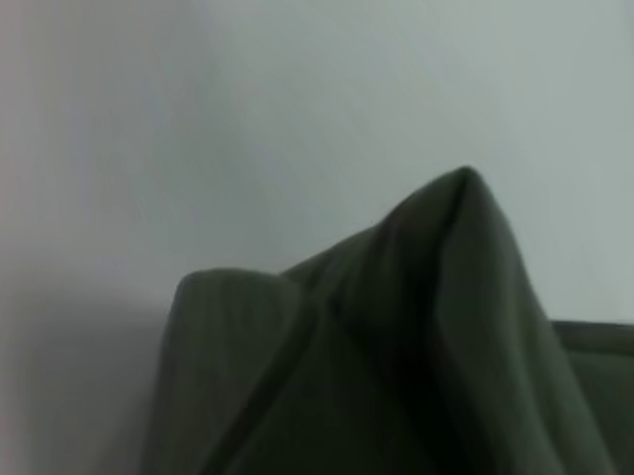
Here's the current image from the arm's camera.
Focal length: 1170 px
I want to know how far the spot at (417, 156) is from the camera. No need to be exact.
About 17 inches.

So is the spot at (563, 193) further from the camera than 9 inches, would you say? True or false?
True.

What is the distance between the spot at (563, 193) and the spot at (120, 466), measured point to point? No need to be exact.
About 10 inches.

